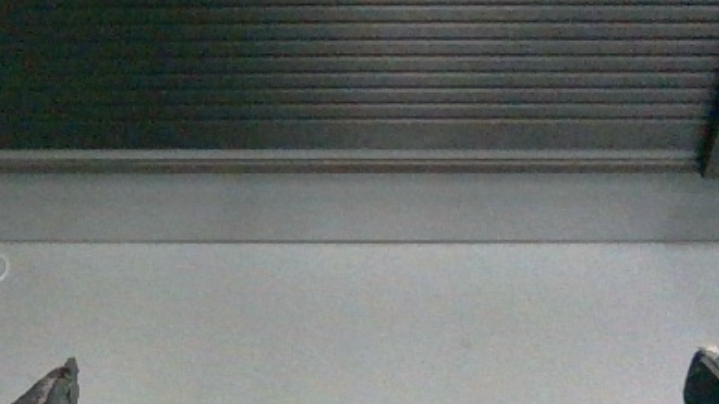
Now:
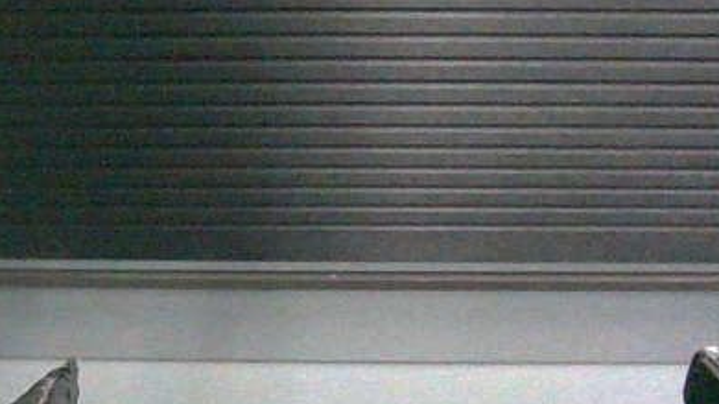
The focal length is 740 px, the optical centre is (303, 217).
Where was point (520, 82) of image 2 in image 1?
[465, 4]
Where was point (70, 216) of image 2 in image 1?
[126, 114]
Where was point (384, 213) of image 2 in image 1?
[365, 109]
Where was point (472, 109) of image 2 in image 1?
[430, 26]
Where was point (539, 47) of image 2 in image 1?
out of view
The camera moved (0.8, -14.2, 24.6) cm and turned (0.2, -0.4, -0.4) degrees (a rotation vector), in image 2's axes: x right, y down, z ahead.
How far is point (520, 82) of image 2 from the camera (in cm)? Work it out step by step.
In image 1: (465, 4)
Lens distortion: small
With the camera's turn undone = (465, 4) rotated by (-0.2, 0.4, 0.4) degrees = (472, 8)
Disparity in y = 8 - 82 = -74 px
Pixels from centre = 8 - 217 = -209 px
Depth = (focal length * move down - pixels from centre * move ahead) / disparity = (740 * (-14.2) - (-209) * 24.6) / (-74) = (-10508 - (-5141.4)) / (-74) = -5366.6 / (-74) = 72.5 cm
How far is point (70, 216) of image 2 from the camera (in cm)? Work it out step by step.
In image 1: (126, 114)
Lens distortion: small
With the camera's turn undone = (126, 114) rotated by (-0.2, 0.4, 0.4) degrees = (132, 116)
Disparity in y = 116 - 216 = -100 px
Pixels from centre = 116 - 217 = -101 px
Depth = (focal length * move down - pixels from centre * move ahead) / disparity = (740 * (-14.2) - (-101) * 24.6) / (-100) = (-10508 - (-2484.6)) / (-100) = -8023.4 / (-100) = 80.2 cm
